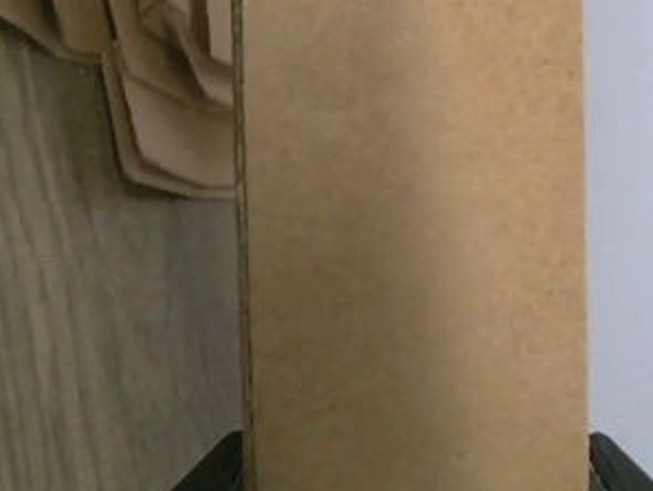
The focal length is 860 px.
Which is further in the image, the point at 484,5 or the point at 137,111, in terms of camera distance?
the point at 137,111

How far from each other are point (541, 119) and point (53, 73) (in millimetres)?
336

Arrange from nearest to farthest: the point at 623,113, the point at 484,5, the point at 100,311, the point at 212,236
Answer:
1. the point at 484,5
2. the point at 100,311
3. the point at 212,236
4. the point at 623,113

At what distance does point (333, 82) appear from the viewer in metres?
0.060

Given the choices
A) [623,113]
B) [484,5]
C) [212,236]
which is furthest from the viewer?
[623,113]

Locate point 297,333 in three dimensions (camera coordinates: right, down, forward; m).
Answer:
(-0.002, 0.006, 0.062)

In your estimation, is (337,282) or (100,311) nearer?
(337,282)

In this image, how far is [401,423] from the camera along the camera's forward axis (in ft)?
0.208

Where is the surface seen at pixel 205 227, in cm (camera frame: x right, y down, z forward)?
(-5.6, -0.9, 41.2)

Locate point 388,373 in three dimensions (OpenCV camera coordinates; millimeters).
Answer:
(5, 9, 63)

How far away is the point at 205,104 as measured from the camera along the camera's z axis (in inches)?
16.33

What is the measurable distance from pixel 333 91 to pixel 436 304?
0.67 inches

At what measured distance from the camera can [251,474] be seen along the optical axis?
2.57 inches

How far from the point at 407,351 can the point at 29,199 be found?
1.000 feet

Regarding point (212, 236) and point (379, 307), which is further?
point (212, 236)

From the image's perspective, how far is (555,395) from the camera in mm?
64

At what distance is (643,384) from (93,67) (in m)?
0.439

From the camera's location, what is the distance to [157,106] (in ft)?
1.241

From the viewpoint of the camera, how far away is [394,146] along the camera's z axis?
0.060 meters

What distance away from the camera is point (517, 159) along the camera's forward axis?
6.1 centimetres

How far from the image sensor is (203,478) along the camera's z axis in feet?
0.273

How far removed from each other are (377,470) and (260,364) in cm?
1.1

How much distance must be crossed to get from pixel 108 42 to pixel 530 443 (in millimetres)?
345
